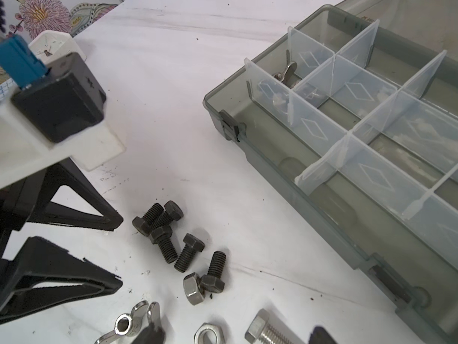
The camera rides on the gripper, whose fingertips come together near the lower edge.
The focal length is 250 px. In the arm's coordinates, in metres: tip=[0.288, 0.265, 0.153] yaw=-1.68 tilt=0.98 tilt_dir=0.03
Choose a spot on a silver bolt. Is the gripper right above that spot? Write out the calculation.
Silver bolt: at (261, 329)
Spot straight below the gripper: (259, 340)
Error right in the image ≈ 0.002 m
Error up in the image ≈ 0.007 m
Image right, in the arm's axes = (cos(yaw), sin(yaw)) = (cos(-1.68), sin(-1.68)) = (-0.109, -0.994)
Image up, in the arm's axes = (-sin(yaw), cos(yaw)) = (0.994, -0.109)
Move = error right × image right + error up × image up = 0.002 × (-0.109, -0.994) + 0.007 × (0.994, -0.109) = (0.007, -0.003) m
Goal = tip + move = (0.288, 0.265) + (0.007, -0.003) = (0.295, 0.262) m
Length of the move = √(0.007² + (-0.003)²) = 0.008 m
Lined up (within 0.02 m)? 0.008 < 0.02, so yes
